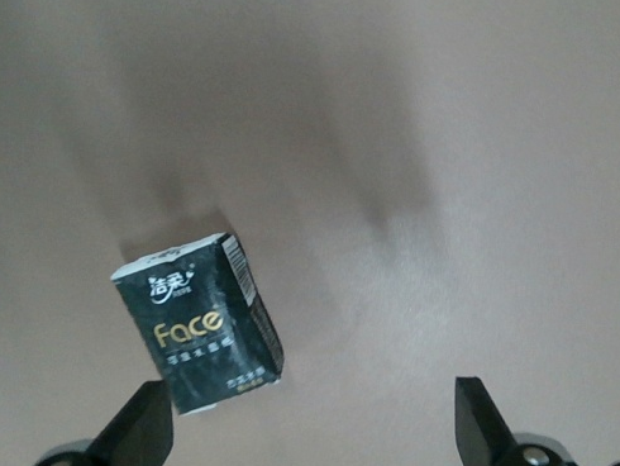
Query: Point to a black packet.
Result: (196, 322)
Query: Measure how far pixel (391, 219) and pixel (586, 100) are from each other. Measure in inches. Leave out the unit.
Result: 4.2
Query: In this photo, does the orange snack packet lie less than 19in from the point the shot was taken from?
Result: Orange snack packet not found
